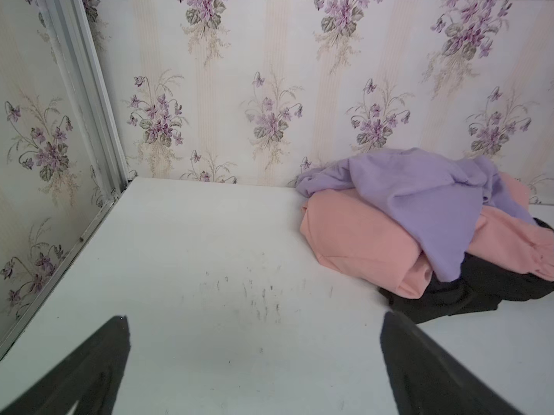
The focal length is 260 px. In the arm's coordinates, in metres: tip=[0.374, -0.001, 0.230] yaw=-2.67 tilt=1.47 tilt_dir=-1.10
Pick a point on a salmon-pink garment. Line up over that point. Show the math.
Salmon-pink garment: at (361, 244)
Going straight down, the gripper lands: below the picture
Error right in the picture ≈ 0.141 m
Error up in the picture ≈ 0.189 m
Picture right, in the arm's axes = (cos(yaw), sin(yaw)) = (cos(-2.67), sin(-2.67)) = (-0.891, -0.454)
Picture up, in the arm's axes = (-sin(yaw), cos(yaw)) = (0.454, -0.891)
Move = error right × picture right + error up × picture up = 0.141 × (-0.891, -0.454) + 0.189 × (0.454, -0.891) = (-0.040, -0.232) m
New position = tip + move = (0.374, -0.001) + (-0.040, -0.232) = (0.334, -0.233) m
Distance to move = √((-0.040)² + (-0.232)²) = 0.235 m
Lined up before moving (within 0.02 m)? 0.235 ≥ 0.02, so no
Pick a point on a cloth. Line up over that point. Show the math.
Cloth: at (487, 284)
Going straight down, the gripper lands: below the picture
Error right in the picture ≈ 0.316 m
Error up in the picture ≈ 0.167 m
Picture right, in the arm's axes = (cos(yaw), sin(yaw)) = (cos(-2.67), sin(-2.67)) = (-0.891, -0.454)
Picture up, in the arm's axes = (-sin(yaw), cos(yaw)) = (0.454, -0.891)
Move = error right × picture right + error up × picture up = 0.316 × (-0.891, -0.454) + 0.167 × (0.454, -0.891) = (-0.206, -0.292) m
New position = tip + move = (0.374, -0.001) + (-0.206, -0.292) = (0.168, -0.293) m
Distance to move = √((-0.206)² + (-0.292)²) = 0.357 m
Lined up before moving (within 0.02 m)? 0.357 ≥ 0.02, so no
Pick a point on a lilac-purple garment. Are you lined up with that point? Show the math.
Lilac-purple garment: at (430, 190)
Going straight down, the gripper lands: below the picture
Error right in the picture ≈ 0.247 m
Error up in the picture ≈ 0.241 m
Picture right, in the arm's axes = (cos(yaw), sin(yaw)) = (cos(-2.67), sin(-2.67)) = (-0.891, -0.454)
Picture up, in the arm's axes = (-sin(yaw), cos(yaw)) = (0.454, -0.891)
Move = error right × picture right + error up × picture up = 0.247 × (-0.891, -0.454) + 0.241 × (0.454, -0.891) = (-0.111, -0.327) m
New position = tip + move = (0.374, -0.001) + (-0.111, -0.327) = (0.263, -0.328) m
Distance to move = √((-0.111)² + (-0.327)²) = 0.345 m
Lined up (within 0.02 m)? 0.345 ≥ 0.02, so no
